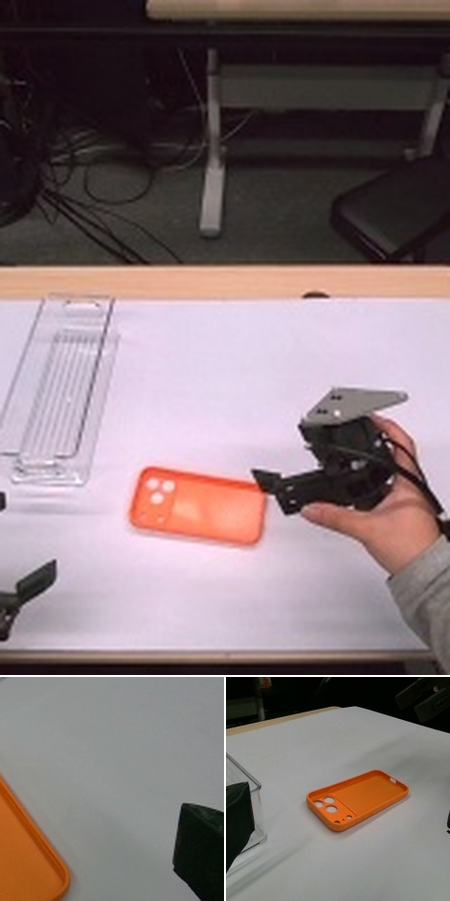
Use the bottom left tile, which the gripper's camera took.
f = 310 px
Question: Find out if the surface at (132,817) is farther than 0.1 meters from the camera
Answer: Yep.

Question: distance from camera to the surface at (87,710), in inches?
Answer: 12.1 inches.

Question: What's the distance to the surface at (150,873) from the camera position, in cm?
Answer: 22.0 centimeters.

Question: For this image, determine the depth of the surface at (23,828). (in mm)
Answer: 223 millimeters.

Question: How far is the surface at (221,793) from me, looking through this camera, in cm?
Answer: 26.6 centimeters.

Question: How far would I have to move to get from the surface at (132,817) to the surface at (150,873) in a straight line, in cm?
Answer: 4.4 centimeters.

